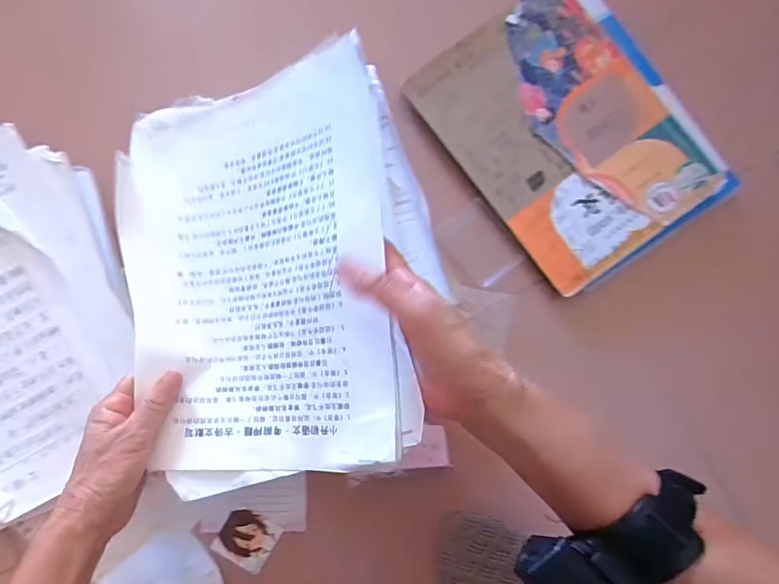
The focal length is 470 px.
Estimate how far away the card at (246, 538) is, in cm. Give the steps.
Endpoints: (223, 523), (270, 555)
Physical size: about 5.2 cm
Size in pixels = sqrt((270 - 223)^2 + (555 - 523)^2) = 57 px
Depth = focal length * physical size / size in pixels = 470 * 5.2 / 57 = 42.9 cm
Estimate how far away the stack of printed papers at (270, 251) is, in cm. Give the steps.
Endpoints: (288, 67), (377, 468)
Physical size: about 30.9 cm
Size in pixels = sqrt((377 - 288)^2 + (468 - 67)^2) = 411 px
Depth = focal length * physical size / size in pixels = 470 * 30.9 / 411 = 35.3 cm
